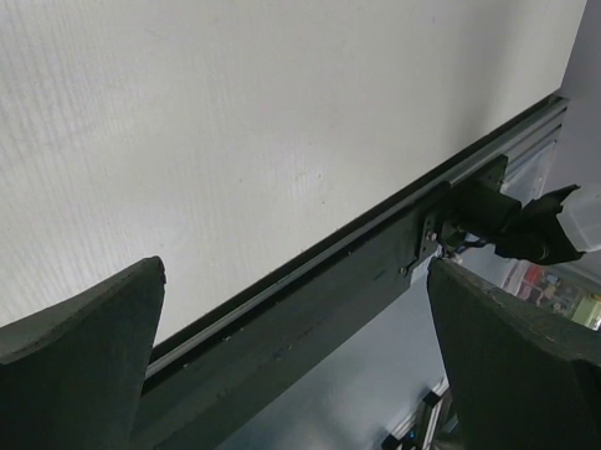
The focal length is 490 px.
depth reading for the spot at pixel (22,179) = 23 cm
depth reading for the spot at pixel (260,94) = 31 cm
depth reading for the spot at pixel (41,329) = 9 cm
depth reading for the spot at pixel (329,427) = 65 cm
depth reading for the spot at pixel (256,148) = 33 cm
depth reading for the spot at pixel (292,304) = 45 cm
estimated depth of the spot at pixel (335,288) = 49 cm
